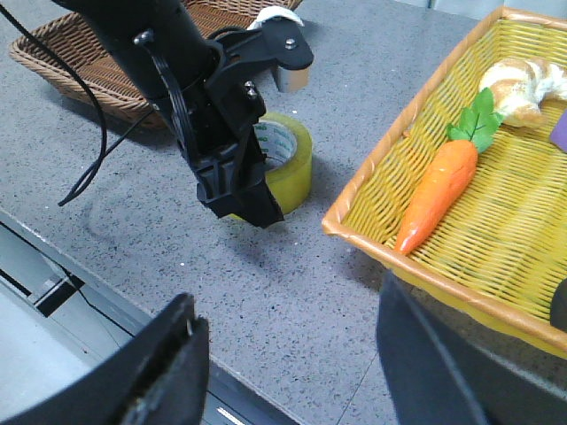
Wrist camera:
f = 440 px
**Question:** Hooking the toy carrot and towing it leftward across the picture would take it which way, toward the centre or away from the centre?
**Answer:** toward the centre

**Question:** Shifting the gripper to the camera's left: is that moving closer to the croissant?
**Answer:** no

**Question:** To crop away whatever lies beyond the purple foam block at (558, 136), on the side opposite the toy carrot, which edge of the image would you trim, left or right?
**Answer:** right

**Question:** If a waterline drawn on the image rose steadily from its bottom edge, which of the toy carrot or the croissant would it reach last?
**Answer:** the croissant

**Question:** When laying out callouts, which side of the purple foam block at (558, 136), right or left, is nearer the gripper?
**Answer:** left

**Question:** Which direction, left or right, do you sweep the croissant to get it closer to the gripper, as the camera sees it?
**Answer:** left

